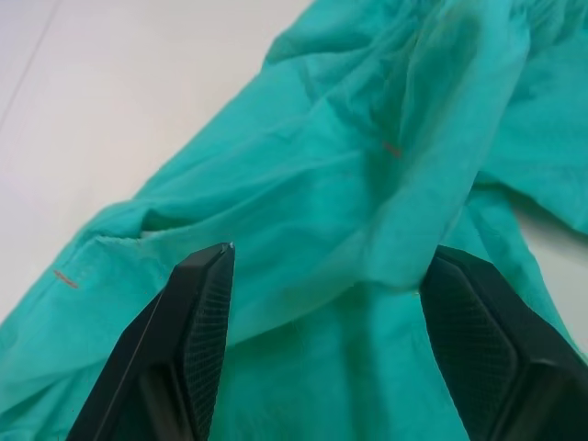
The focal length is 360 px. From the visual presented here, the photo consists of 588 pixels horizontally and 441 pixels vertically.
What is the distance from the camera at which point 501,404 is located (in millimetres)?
62

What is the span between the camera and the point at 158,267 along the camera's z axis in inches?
5.59

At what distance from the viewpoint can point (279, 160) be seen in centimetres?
16.0

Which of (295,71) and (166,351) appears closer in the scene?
(166,351)

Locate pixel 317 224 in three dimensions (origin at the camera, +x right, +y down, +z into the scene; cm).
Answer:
(0.9, 0.1, 14.1)

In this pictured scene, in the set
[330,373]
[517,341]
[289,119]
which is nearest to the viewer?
[517,341]

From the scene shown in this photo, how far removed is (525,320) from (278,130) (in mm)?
125

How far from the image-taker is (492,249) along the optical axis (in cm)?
13.9

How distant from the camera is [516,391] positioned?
0.060 m

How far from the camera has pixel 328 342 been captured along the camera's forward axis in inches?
4.84

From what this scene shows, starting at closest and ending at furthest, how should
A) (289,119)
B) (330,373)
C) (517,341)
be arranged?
1. (517,341)
2. (330,373)
3. (289,119)

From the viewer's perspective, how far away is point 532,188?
14.1 centimetres

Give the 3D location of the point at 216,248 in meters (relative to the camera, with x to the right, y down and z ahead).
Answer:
(-0.020, 0.007, 0.093)

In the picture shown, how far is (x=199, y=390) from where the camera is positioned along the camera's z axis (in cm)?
6.9

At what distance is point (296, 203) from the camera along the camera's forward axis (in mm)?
146

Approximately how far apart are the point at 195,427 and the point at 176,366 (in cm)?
1.5

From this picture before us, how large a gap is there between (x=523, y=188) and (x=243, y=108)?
0.423ft

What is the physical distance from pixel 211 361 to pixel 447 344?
51mm

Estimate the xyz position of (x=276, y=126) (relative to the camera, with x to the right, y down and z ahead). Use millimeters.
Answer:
(-8, -44, 166)

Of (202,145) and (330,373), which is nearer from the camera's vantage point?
(330,373)

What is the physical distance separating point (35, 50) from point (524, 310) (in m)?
0.336

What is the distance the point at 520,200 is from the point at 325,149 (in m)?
0.084

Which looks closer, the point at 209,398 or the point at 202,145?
the point at 209,398
